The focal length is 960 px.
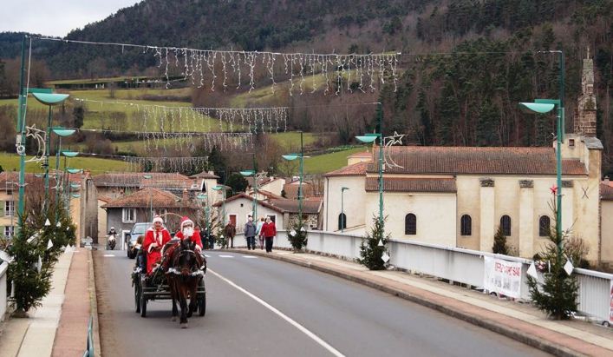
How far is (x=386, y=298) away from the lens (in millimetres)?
24531

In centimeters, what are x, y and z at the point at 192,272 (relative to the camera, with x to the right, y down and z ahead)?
(-208, 171, 1750)

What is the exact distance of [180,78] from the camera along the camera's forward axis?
6334cm

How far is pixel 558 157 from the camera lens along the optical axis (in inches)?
856

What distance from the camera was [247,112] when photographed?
223 ft

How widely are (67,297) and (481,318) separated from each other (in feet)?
30.8

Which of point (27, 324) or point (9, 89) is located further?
point (9, 89)

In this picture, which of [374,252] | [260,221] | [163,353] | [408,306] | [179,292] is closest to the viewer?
[163,353]

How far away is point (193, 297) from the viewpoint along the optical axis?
713 inches

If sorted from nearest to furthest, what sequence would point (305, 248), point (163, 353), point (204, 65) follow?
point (163, 353)
point (305, 248)
point (204, 65)

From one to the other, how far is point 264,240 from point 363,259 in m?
19.1

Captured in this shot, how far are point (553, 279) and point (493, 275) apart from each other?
15.2ft

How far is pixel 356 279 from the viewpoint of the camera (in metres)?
29.6

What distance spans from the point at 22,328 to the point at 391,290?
11.9 m

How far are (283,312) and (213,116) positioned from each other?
160 feet

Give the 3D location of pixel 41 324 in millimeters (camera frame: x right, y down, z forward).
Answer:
(-4616, 2534, 16641)

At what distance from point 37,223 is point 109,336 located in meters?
19.3

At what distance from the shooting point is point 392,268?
3334 centimetres

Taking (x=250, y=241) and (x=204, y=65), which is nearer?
(x=250, y=241)

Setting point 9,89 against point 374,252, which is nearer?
point 374,252

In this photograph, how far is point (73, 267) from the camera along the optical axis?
109ft

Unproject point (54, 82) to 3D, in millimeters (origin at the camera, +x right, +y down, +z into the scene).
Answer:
(-21036, -7952, 79750)

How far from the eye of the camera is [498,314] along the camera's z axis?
65.8ft
